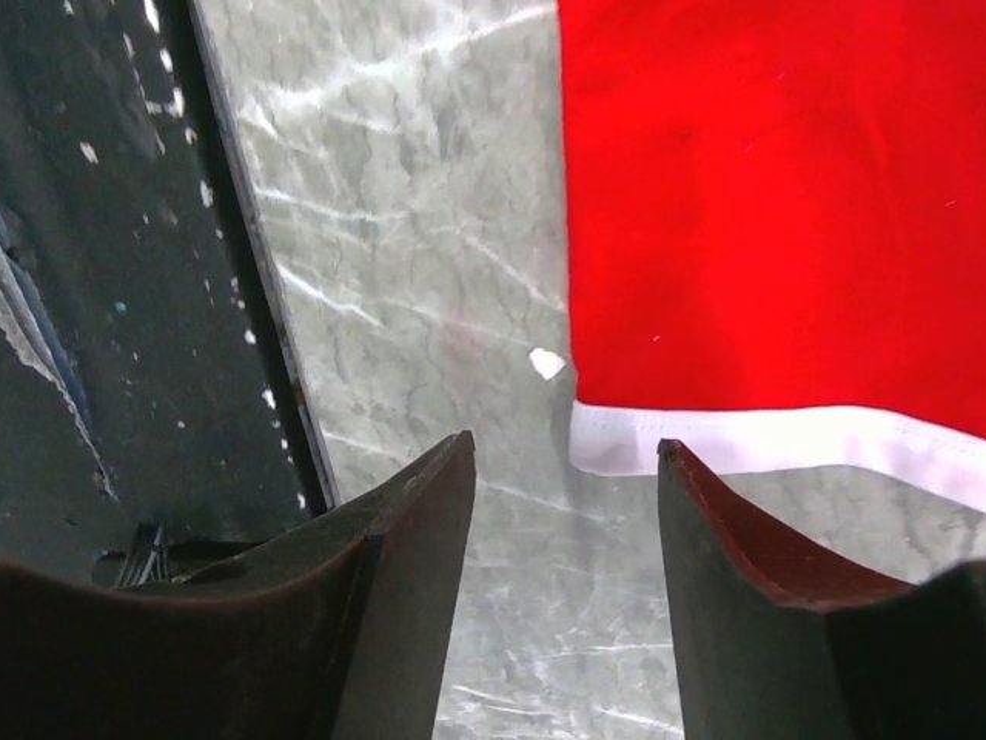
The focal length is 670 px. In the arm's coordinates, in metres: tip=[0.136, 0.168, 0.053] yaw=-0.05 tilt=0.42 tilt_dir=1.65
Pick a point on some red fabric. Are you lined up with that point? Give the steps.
Red fabric: pixel (831, 261)
Where the gripper would land: (573, 378)
Offset right in the picture ≈ 0.063 m
Offset up in the picture ≈ 0.034 m
Picture right, in the arm's axes = (cos(yaw), sin(yaw)) = (cos(-0.05), sin(-0.05)) = (0.999, -0.050)
Picture up, in the arm's axes = (-sin(yaw), cos(yaw)) = (0.050, 0.999)
Move = offset right × picture right + offset up × picture up = 0.063 × (0.999, -0.050) + 0.034 × (0.050, 0.999) = (0.065, 0.031) m
New position = tip + move = (0.136, 0.168) + (0.065, 0.031) = (0.201, 0.199) m
Length of the move = √(0.065² + 0.031²) = 0.072 m
Lined up (within 0.02 m)? 0.072 ≥ 0.02, so no
